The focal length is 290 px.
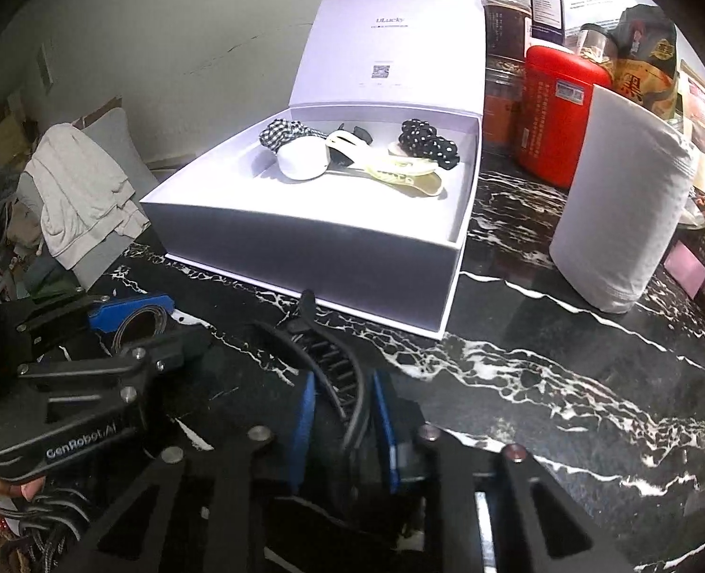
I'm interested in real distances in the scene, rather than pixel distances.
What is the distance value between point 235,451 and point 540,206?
0.286 metres

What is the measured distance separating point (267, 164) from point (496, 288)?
0.264 meters

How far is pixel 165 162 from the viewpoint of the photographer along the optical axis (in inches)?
31.54

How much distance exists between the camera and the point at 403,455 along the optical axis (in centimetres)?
6.6

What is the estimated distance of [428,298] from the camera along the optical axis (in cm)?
12.7

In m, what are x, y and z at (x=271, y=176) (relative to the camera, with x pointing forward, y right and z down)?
(0.280, -0.083, -0.116)

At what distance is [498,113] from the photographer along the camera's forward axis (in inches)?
10.50

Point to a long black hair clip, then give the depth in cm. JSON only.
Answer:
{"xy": [332, 367], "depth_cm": 11.6}

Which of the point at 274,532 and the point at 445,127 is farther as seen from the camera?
the point at 445,127

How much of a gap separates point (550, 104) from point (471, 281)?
217 millimetres

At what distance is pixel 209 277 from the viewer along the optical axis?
0.190 m

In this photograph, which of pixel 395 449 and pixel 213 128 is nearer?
pixel 395 449

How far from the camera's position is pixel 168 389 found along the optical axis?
0.430 feet

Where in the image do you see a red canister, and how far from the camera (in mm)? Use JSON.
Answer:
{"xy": [556, 121], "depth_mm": 199}

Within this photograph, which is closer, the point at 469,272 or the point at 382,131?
the point at 469,272

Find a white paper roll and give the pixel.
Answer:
(623, 201)

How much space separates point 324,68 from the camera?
27.7cm

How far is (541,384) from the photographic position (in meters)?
0.117

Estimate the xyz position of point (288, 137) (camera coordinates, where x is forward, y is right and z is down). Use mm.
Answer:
(243, -58, -141)

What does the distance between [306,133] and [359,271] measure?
20.1 centimetres
